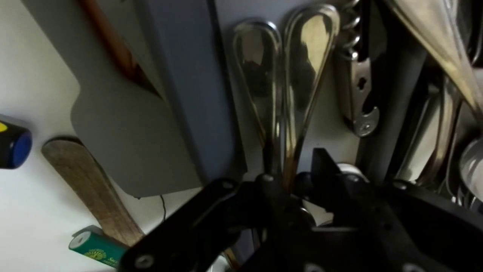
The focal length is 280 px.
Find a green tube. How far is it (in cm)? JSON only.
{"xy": [94, 246], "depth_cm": 22.3}
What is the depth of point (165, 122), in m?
0.151
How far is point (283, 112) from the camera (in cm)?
15.3
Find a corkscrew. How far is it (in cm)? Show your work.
Location: (353, 63)
Edge pixels: (335, 70), (370, 67)
Size in the image = √((370 - 335)² + (70 - 67)²) = 35 px
Real size ≈ 1.7 cm
Distance from the camera = focal length × real size / size in the image = 280 × 1.7 / 35 = 13.6 cm
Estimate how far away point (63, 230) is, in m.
0.231
